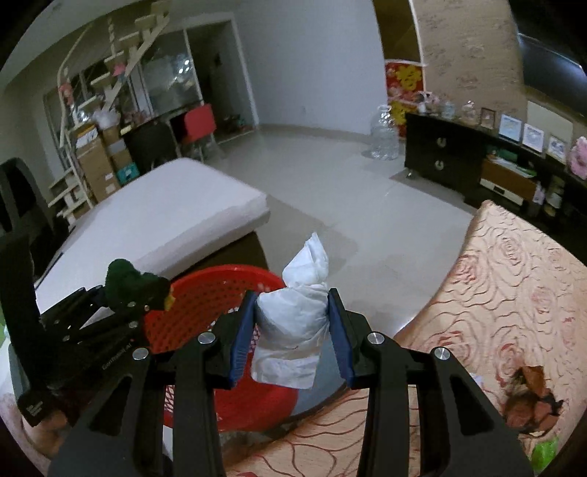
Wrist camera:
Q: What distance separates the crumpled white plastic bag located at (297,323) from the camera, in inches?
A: 4.0 in
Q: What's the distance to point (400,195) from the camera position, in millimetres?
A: 1154 mm
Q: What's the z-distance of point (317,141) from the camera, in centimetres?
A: 218.5 cm
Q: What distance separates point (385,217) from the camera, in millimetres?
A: 1038 mm
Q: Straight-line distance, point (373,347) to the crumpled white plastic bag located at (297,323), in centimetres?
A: 4.3 cm
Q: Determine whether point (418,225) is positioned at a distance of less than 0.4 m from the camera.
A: no
